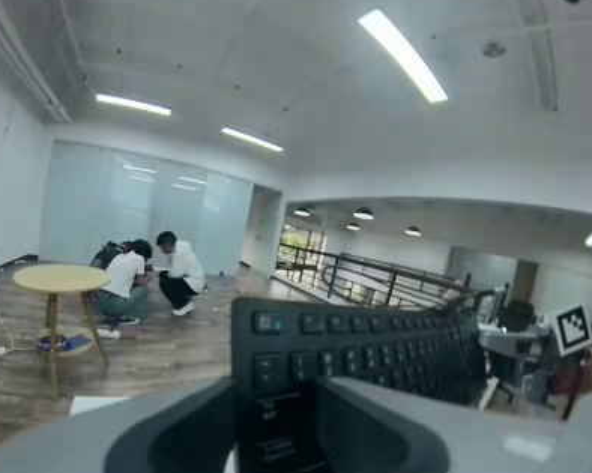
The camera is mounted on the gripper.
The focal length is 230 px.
Input: which one closer to camera, the point at x=325, y=68 or the point at x=158, y=162?
Output: the point at x=325, y=68
Input: From the camera, how far is the point at x=72, y=188 (feet)? Roughly is fine.
Output: 9 feet
Input: Who is nearer to the camera, the point at x=95, y=271 or the point at x=81, y=161?
Output: the point at x=95, y=271
